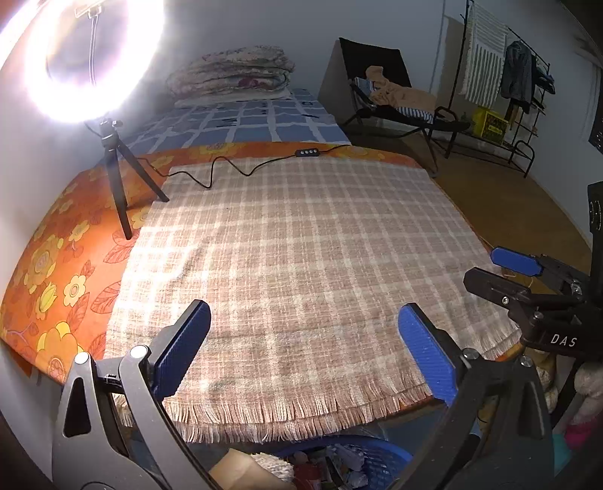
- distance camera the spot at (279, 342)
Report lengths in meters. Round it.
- Its depth is about 0.24 m.
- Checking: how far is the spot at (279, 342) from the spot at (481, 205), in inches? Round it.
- It's about 58 in.
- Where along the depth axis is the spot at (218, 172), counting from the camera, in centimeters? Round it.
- Around 47 cm.
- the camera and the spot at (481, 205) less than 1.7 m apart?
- Yes.
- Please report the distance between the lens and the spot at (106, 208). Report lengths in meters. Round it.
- 0.39 m.
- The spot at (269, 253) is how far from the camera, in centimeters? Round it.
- Depth: 33 cm.
